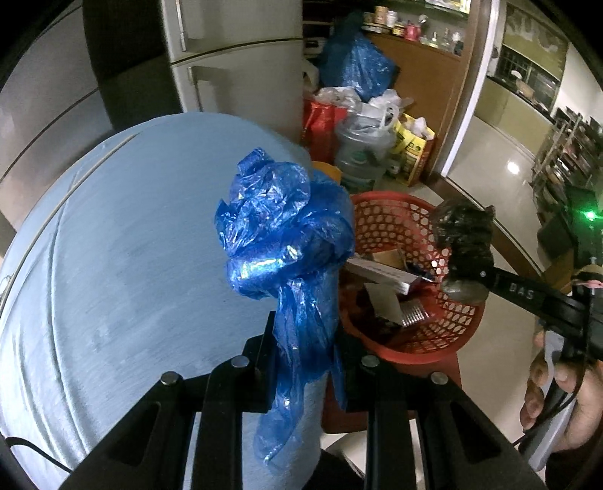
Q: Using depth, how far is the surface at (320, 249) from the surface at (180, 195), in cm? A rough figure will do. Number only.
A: 24
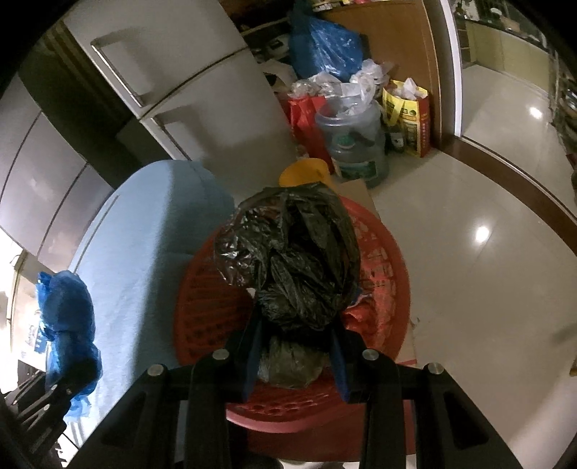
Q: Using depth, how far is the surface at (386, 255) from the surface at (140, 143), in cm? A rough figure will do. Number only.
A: 155
